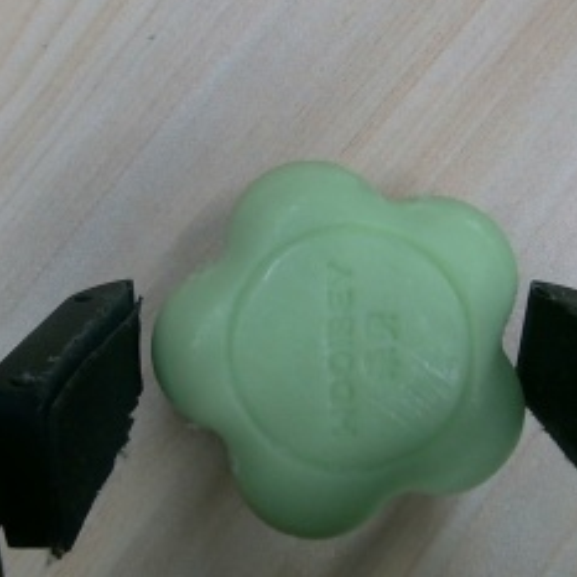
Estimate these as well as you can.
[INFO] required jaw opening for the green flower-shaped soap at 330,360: 2.2 inches
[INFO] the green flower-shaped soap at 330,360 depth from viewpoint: 3.3 inches
